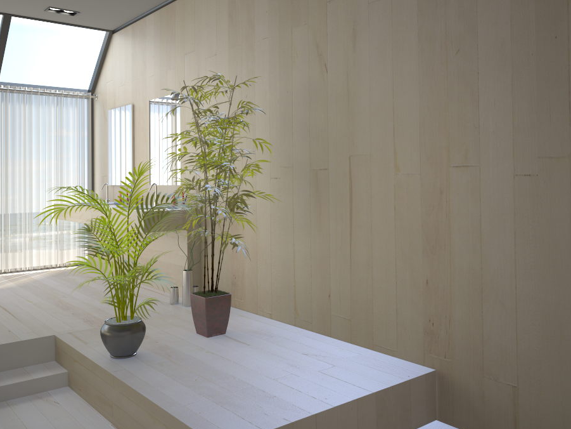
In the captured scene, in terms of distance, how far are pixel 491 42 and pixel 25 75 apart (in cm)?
1548

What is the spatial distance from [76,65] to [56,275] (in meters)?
11.4

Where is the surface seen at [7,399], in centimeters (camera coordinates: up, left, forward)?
(-109, 164, 342)

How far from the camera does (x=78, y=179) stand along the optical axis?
6.70 m

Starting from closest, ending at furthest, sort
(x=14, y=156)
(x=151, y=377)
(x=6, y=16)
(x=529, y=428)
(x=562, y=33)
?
(x=562, y=33) < (x=529, y=428) < (x=151, y=377) < (x=6, y=16) < (x=14, y=156)

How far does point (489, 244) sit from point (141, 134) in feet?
13.4

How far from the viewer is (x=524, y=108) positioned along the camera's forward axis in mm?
2587

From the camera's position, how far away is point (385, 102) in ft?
10.6

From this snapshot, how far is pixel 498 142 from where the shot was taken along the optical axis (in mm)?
2702

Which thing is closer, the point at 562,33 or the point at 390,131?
the point at 562,33

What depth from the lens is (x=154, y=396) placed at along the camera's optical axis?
2.74 m

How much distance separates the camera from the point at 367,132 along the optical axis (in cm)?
336

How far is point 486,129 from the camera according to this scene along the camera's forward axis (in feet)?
9.01

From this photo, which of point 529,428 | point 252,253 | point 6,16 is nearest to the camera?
point 529,428

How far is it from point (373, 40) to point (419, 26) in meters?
0.34

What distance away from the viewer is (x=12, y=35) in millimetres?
15216

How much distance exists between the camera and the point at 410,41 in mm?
3072

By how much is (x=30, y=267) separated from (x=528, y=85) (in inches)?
226

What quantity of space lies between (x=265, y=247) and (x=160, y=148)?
1.92 metres

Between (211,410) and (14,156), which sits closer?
(211,410)

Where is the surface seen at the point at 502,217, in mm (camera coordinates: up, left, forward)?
(-16, -1048, 2713)

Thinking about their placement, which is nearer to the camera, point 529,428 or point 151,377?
point 529,428

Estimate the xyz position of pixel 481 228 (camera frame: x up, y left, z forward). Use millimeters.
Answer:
(-67, -978, 2805)
